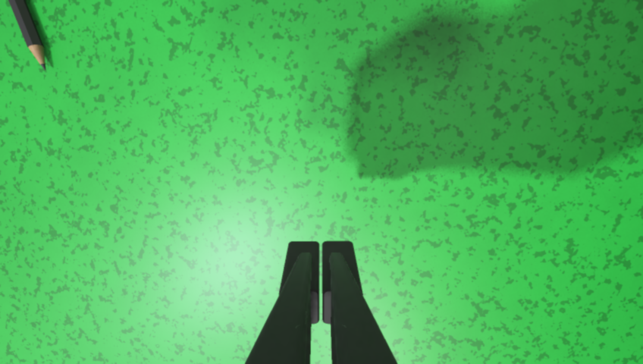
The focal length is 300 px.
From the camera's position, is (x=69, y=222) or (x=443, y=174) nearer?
(x=443, y=174)

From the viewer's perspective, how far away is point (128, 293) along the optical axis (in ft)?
0.612

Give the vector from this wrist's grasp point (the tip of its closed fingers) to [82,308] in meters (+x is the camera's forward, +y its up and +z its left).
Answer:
(0.080, -0.053, 0.150)

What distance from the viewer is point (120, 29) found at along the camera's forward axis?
0.522 feet

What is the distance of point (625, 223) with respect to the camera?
150 mm

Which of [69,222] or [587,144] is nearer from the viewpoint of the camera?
[587,144]

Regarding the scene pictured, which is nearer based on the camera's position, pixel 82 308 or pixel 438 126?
pixel 438 126

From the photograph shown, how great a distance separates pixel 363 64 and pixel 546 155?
99 mm

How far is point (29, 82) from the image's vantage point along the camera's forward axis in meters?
0.169

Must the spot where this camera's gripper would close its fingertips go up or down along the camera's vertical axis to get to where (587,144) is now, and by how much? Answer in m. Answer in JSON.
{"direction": "up", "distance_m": 0.045}

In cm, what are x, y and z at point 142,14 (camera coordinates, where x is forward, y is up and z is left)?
(15.7, 8.6, 9.2)

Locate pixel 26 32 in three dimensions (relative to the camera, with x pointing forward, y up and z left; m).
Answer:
(0.158, 0.077, 0.153)

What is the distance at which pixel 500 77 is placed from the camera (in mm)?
144

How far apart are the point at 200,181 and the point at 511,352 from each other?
0.641ft

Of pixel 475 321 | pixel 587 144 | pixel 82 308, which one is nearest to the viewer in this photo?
pixel 587 144

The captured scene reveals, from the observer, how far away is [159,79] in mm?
162

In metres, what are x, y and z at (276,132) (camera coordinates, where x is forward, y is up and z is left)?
(0.160, 0.026, 0.024)

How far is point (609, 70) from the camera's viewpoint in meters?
0.139

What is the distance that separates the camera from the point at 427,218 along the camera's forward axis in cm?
15.9

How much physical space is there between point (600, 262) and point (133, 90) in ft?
0.850

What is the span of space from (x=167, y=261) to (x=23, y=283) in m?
0.101

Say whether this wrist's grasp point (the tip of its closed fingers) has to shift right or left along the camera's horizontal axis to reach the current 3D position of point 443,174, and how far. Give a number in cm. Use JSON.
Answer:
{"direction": "right", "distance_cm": 6.2}

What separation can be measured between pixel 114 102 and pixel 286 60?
98 millimetres

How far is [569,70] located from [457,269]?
0.357ft

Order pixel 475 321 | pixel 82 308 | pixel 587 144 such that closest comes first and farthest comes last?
pixel 587 144 < pixel 475 321 < pixel 82 308

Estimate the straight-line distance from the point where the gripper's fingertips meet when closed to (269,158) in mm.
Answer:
70

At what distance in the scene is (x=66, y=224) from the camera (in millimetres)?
183
